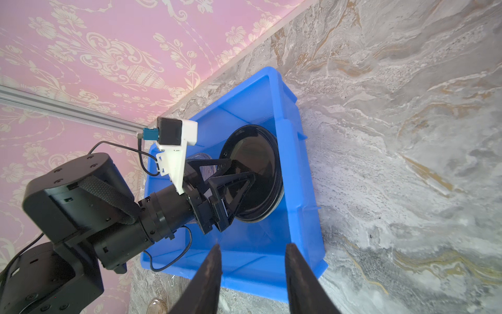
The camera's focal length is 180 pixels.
The gripper's remaining advance to be level with the blue plastic bin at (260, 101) is 22.2 centimetres.
The gripper is lined up with the blue plastic bin once it moves 1.3 centimetres to the right and 3.2 centimetres up.
